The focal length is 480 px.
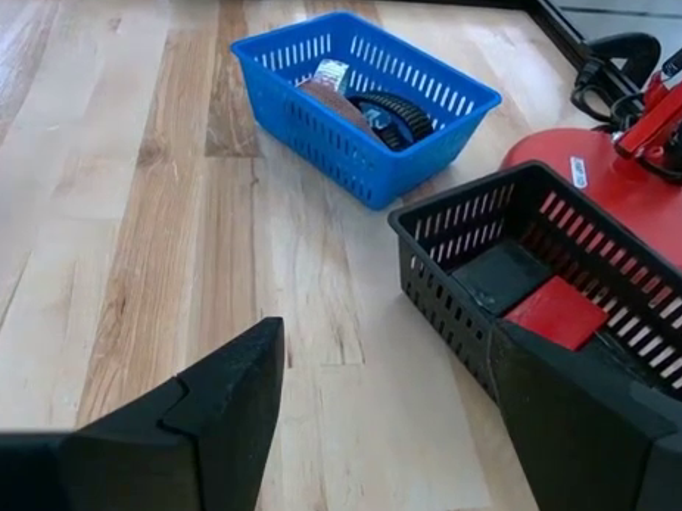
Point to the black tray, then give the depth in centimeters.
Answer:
(607, 308), 26.0 centimeters

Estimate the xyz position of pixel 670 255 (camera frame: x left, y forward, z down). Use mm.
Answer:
(-196, 281, 0)

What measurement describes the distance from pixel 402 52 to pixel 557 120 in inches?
6.28

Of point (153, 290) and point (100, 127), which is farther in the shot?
point (100, 127)

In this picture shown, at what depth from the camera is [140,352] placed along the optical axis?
22.9 cm

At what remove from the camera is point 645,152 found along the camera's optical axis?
0.296 m

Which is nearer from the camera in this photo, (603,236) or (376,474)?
(376,474)

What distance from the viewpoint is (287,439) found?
0.210 m

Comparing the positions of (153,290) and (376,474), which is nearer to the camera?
(376,474)

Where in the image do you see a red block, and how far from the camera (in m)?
[556, 314], 0.249 m

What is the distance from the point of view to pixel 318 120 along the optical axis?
29.3 centimetres

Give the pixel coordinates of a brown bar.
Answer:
(338, 103)

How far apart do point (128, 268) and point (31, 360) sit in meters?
0.064

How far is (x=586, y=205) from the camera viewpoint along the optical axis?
0.257 meters

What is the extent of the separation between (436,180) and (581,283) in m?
0.121

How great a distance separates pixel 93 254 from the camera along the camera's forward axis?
0.265 m

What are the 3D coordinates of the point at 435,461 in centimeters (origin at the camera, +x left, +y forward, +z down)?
(-4.2, 21.1, 9.2)

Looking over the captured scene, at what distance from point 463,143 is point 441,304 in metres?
0.148

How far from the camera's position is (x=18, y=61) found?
0.383m

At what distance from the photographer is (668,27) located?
3.009 meters
